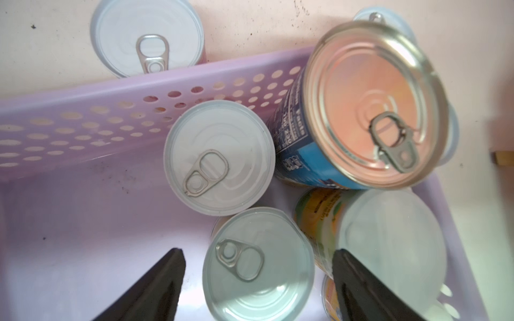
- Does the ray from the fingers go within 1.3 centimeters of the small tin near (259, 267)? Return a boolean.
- false
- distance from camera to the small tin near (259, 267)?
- approx. 11.8 centimeters
